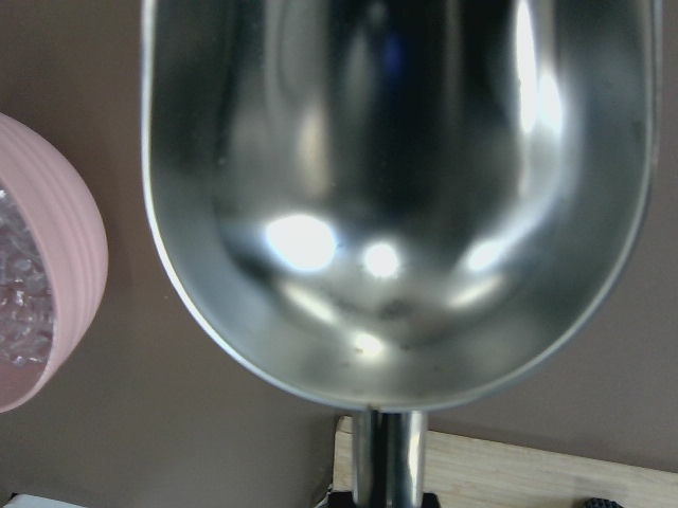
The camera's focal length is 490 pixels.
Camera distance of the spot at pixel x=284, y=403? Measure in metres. 0.371 metres
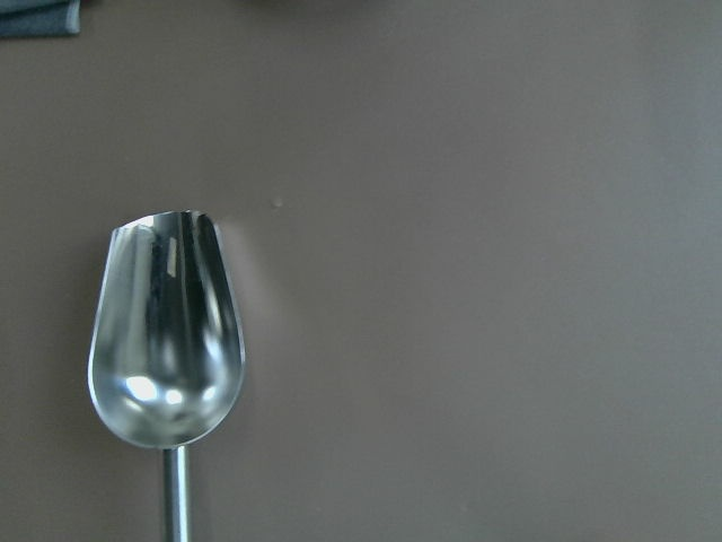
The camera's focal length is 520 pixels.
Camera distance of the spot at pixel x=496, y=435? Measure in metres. 0.336 metres
